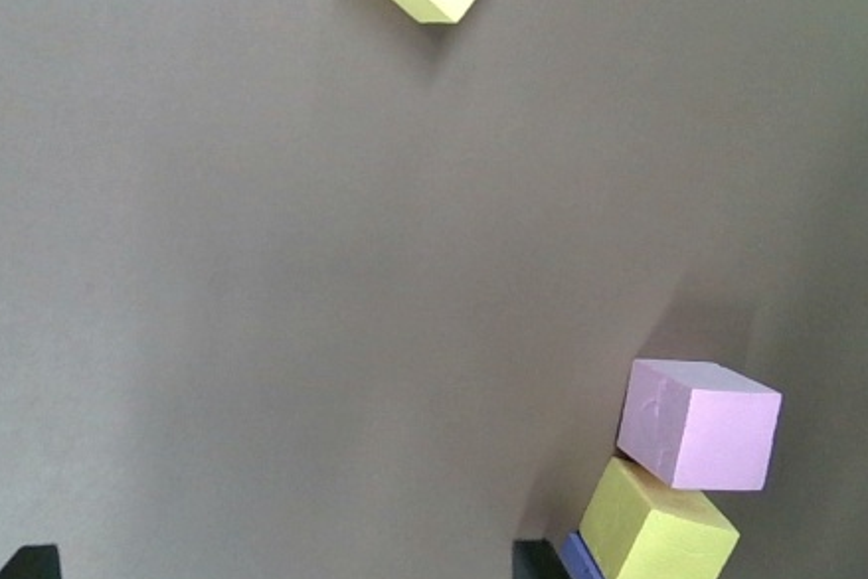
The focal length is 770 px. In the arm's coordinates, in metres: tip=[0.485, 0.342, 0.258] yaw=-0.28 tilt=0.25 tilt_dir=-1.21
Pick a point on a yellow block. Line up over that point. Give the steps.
Yellow block: pixel (661, 544)
Going straight down, the gripper lands at: (239, 234)
Error right in the image: about 0.233 m
Error up in the image: about -0.186 m
Image right, in the arm's axes = (cos(yaw), sin(yaw)) = (cos(-0.28), sin(-0.28)) = (0.961, -0.276)
Image up, in the arm's axes = (-sin(yaw), cos(yaw)) = (0.276, 0.961)
Move = error right * image right + error up * image up = 0.233 * (0.961, -0.276) + (-0.186) * (0.276, 0.961) = (0.173, -0.243) m
Goal = tip + move = (0.485, 0.342) + (0.173, -0.243) = (0.658, 0.099) m
Length of the move = sqrt(0.173^2 + (-0.243)^2) = 0.298 m
Lined up before the move (within 0.02 m)? 0.298 >= 0.02, so no
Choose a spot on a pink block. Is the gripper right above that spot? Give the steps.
Pink block: pixel (696, 425)
Going straight down, the gripper lands at: (239, 234)
Error right in the image: about 0.245 m
Error up in the image: about -0.110 m
Image right, in the arm's axes = (cos(yaw), sin(yaw)) = (cos(-0.28), sin(-0.28)) = (0.961, -0.276)
Image up, in the arm's axes = (-sin(yaw), cos(yaw)) = (0.276, 0.961)
Move = error right * image right + error up * image up = 0.245 * (0.961, -0.276) + (-0.110) * (0.276, 0.961) = (0.205, -0.173) m
Goal = tip + move = (0.485, 0.342) + (0.205, -0.173) = (0.690, 0.169) m
Length of the move = sqrt(0.205^2 + (-0.173)^2) = 0.268 m
Lined up (within 0.02 m)? 0.268 >= 0.02, so no
